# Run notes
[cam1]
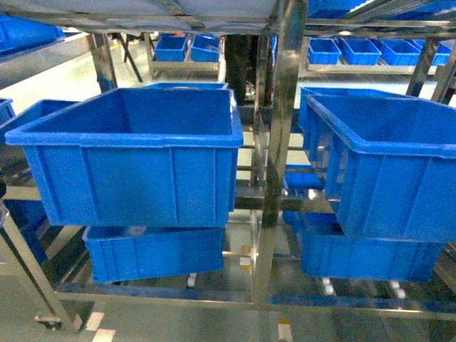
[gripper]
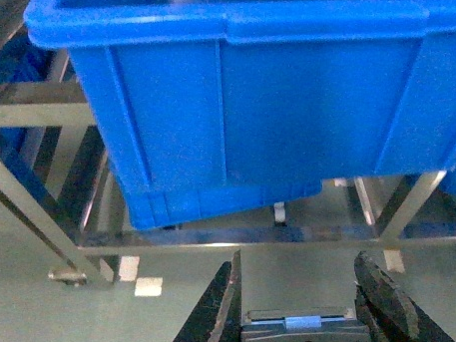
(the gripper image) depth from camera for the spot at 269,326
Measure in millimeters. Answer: 91 millimeters
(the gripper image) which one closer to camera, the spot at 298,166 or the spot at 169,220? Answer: The spot at 298,166
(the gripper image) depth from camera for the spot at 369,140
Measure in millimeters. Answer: 327 millimeters
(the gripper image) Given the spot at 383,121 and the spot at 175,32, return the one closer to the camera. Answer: The spot at 175,32
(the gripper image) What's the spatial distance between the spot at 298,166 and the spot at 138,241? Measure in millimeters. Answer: 573 millimeters
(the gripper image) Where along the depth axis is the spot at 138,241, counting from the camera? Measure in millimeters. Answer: 841 millimeters
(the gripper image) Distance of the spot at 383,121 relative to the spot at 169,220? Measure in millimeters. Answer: 600 millimeters
